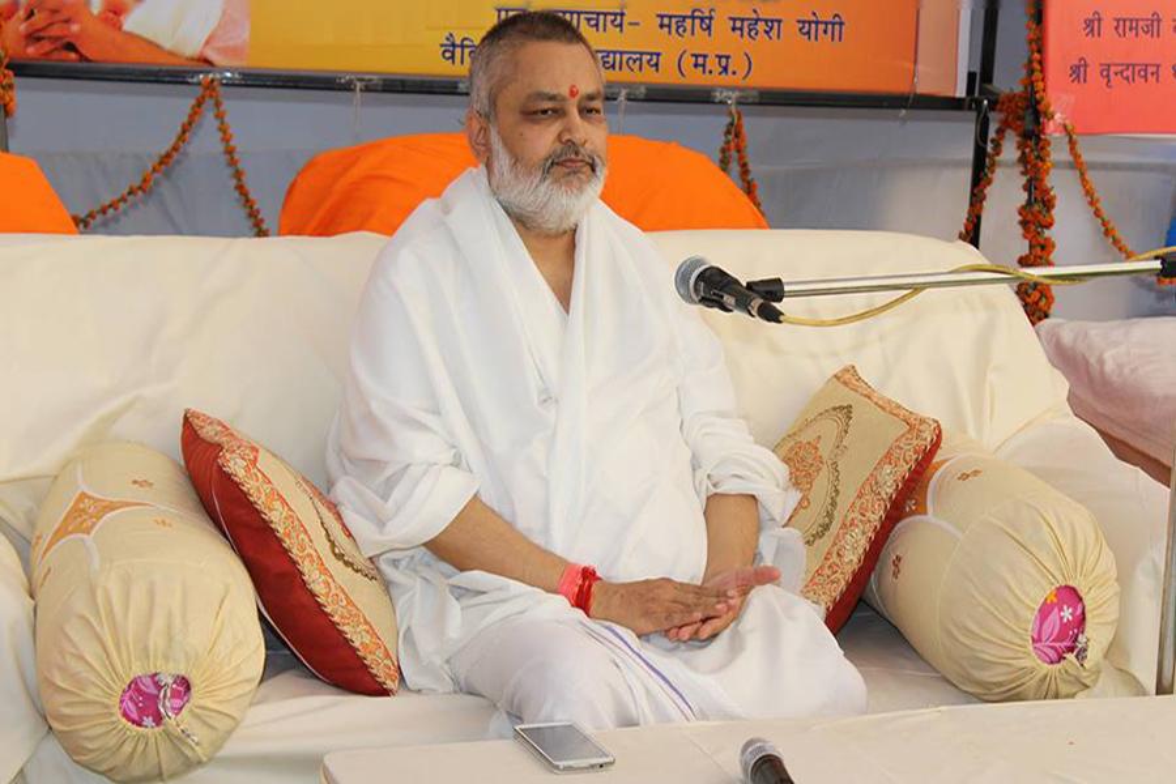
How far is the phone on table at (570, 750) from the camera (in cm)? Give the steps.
Edges: (514, 727), (614, 762)
Real size across the view: about 10.8 cm
Apparent size = sqrt((614 - 514)^2 + (762 - 727)^2) = 106 px
Focal length: about 2720 px
Depth = focal length * real size / apparent size = 2720 * 10.8 / 106 = 277.1 cm
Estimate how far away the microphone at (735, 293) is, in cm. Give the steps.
Edges: (677, 267), (783, 323)
Real size across the view: about 12.6 cm
Apparent size = sqrt((783 - 677)^2 + (323 - 267)^2) = 120 px
Depth = focal length * real size / apparent size = 2720 * 12.6 / 120 = 285.6 cm
